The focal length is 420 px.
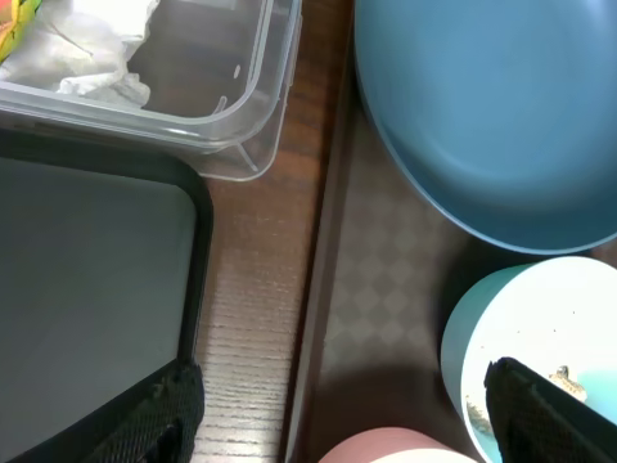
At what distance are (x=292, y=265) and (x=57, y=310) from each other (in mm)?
112

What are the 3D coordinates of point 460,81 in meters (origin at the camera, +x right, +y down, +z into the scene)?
(0.088, -0.087, 0.235)

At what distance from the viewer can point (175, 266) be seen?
212 millimetres

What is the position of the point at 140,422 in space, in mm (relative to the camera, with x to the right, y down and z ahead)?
(-30, 34, 77)

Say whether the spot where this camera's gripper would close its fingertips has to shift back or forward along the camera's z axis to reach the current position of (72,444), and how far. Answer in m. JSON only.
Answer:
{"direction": "back", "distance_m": 0.033}

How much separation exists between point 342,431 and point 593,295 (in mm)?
159

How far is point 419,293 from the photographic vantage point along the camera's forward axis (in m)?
0.235

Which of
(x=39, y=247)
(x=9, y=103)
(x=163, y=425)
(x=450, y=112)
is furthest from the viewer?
(x=450, y=112)

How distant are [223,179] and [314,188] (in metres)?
0.047

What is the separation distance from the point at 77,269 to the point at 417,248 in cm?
17.2

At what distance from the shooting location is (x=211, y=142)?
0.201m

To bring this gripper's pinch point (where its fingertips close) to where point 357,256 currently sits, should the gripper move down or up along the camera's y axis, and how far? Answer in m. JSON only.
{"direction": "up", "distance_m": 0.020}

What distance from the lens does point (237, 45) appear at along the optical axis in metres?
0.213

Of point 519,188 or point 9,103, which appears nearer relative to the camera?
point 9,103

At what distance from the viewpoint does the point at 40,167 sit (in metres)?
0.200

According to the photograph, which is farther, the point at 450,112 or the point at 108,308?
the point at 450,112

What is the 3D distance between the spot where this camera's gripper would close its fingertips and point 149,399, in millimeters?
40

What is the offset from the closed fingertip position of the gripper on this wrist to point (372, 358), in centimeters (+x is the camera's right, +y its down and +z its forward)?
(2.8, 3.7, 13.6)

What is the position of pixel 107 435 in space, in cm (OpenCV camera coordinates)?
(-3.1, 3.2, 6.8)

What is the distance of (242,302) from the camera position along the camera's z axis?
0.219 m

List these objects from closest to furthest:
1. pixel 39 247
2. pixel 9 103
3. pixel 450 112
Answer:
pixel 9 103 < pixel 39 247 < pixel 450 112

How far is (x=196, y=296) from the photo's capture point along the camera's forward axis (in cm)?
21.3

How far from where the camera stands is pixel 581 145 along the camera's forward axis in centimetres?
24.2

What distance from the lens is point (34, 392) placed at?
20.3 cm

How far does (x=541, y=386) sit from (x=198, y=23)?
21.2 centimetres

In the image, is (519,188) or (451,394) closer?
(451,394)

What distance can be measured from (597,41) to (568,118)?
0.164ft
